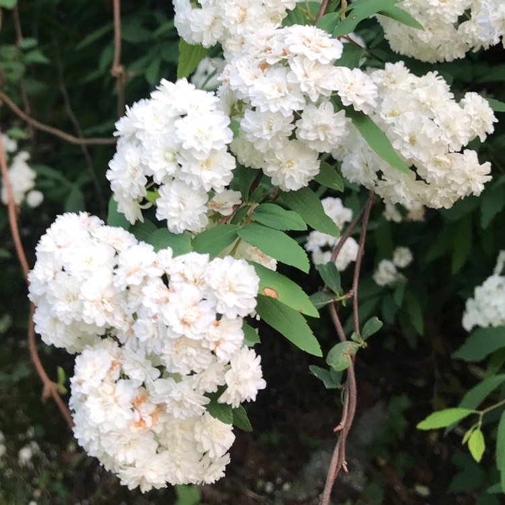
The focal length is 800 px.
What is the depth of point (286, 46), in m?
0.303
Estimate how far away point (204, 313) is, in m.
0.274
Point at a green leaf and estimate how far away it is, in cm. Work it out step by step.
Location: (275, 245)
Edges: (213, 228), (309, 264)
Apparent size = √((309 − 213)² + (264 − 228)²) = 103 px
Physical size ≈ 3.8 cm
Depth = focal length × physical size ÷ apparent size = 800 × 3.8 ÷ 103 = 29.5 cm
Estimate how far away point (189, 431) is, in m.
0.301
